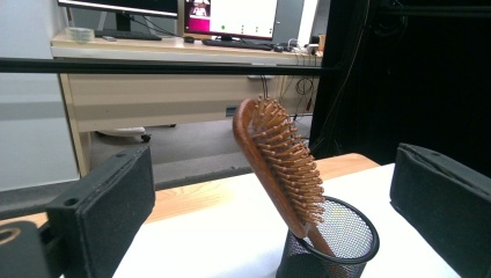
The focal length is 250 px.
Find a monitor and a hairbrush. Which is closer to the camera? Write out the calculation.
Monitor: at (227, 19), depth: about 160.0 cm
Hairbrush: at (275, 150), depth: about 19.1 cm
Comparison: 19.1 < 160.0
Closer: hairbrush
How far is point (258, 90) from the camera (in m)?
1.567
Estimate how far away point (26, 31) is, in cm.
95.1
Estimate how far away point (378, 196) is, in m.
0.473
